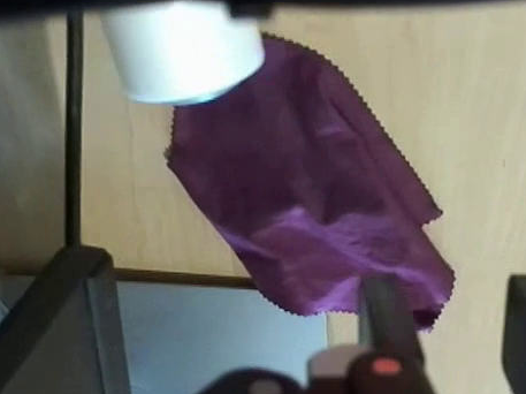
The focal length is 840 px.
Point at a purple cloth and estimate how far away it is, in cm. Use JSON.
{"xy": [299, 180], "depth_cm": 43.7}
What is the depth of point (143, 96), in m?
0.347
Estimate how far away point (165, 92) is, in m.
0.342
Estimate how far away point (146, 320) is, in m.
0.508
